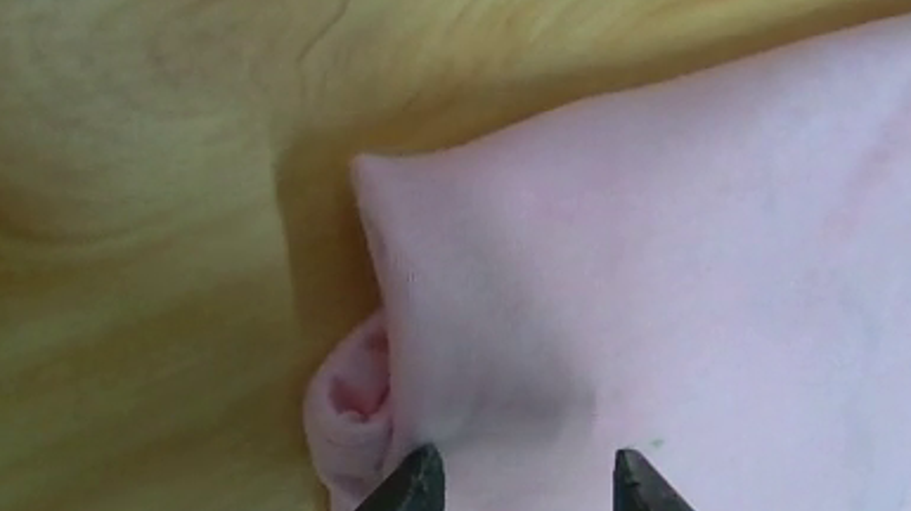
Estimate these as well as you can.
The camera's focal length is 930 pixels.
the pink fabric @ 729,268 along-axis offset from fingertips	44 millimetres
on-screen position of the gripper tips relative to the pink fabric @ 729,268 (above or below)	Below
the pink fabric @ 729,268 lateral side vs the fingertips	Right
